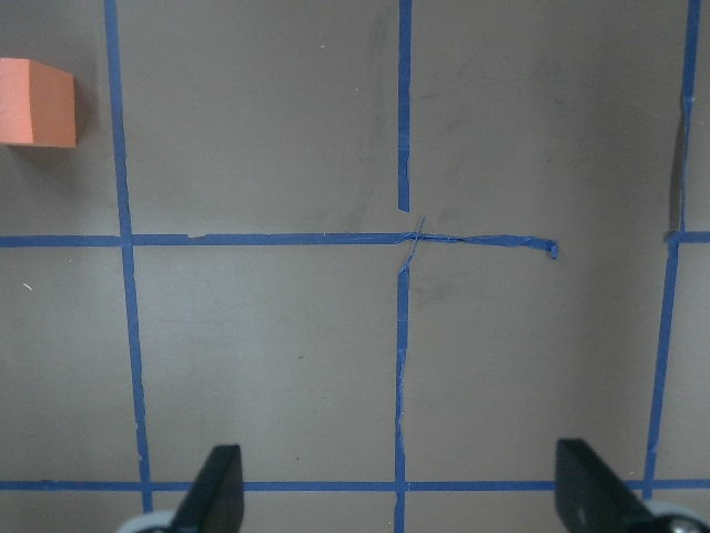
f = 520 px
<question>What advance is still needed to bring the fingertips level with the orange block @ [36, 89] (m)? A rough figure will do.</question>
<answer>0.24</answer>
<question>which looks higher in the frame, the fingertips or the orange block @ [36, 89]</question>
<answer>the orange block @ [36, 89]</answer>
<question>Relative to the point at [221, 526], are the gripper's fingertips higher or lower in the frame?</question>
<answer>higher</answer>
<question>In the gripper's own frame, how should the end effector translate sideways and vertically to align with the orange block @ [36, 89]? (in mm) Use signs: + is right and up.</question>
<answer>[-255, 167]</answer>
